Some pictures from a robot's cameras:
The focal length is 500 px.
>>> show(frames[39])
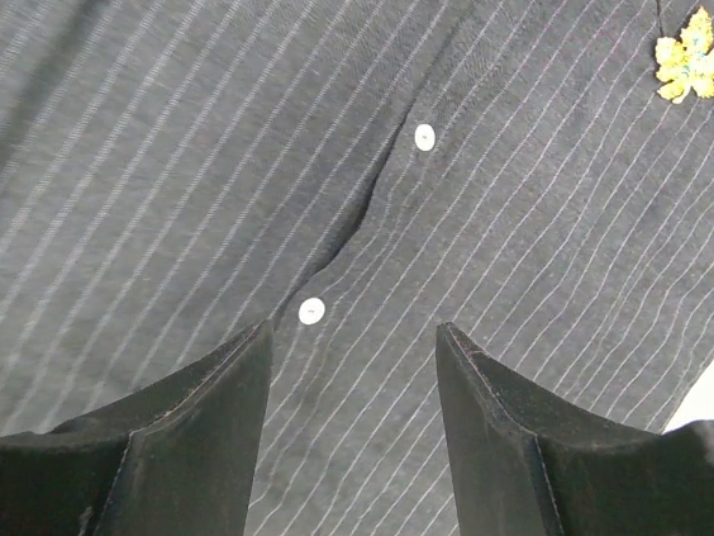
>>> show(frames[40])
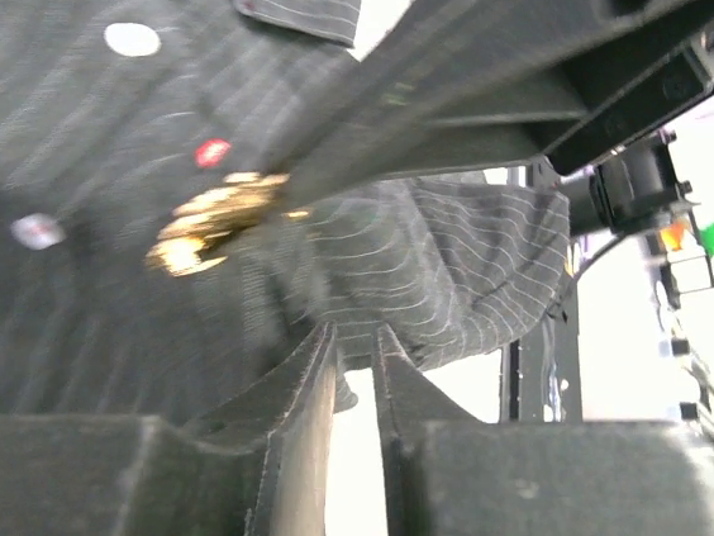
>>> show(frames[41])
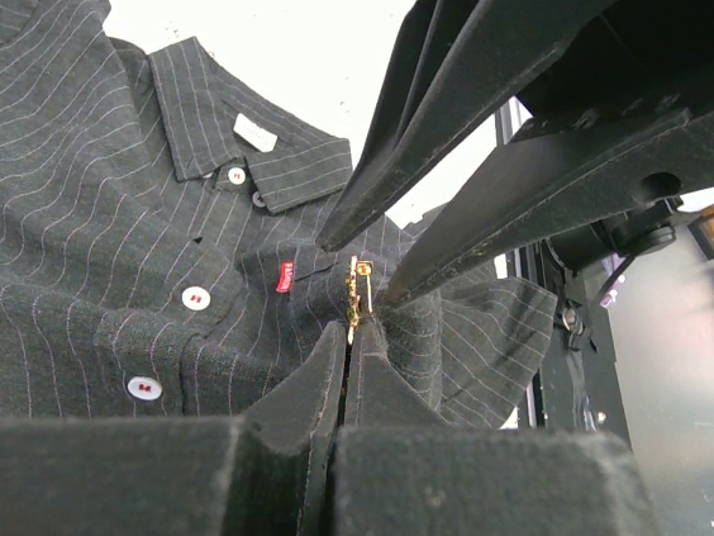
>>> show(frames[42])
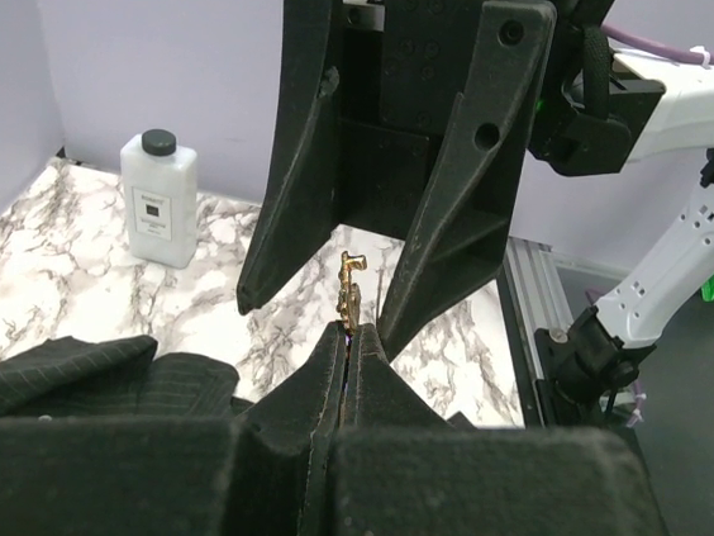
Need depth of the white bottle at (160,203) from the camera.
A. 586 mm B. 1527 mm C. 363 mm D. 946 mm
A
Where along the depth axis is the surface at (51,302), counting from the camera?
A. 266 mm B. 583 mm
B
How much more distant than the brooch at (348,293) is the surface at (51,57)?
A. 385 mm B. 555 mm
B
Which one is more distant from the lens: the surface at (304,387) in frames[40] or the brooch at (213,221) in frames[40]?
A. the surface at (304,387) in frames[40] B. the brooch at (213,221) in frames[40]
B
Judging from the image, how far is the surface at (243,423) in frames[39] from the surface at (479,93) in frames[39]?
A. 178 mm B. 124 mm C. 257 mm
A
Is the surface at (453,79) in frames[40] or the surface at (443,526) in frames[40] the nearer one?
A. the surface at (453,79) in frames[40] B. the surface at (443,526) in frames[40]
B
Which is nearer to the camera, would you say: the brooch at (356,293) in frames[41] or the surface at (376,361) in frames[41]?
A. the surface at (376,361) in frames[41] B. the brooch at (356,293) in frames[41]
A
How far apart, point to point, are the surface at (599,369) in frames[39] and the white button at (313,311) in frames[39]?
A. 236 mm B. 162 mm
B
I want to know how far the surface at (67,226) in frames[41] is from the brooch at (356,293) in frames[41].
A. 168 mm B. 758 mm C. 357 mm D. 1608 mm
A
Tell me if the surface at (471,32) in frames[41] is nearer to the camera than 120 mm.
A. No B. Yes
B
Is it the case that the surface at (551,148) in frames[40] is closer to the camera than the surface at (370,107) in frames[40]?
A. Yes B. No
B
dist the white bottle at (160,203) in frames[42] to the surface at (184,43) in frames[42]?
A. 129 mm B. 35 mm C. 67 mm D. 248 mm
D
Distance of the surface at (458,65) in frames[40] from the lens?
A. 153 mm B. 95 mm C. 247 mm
B
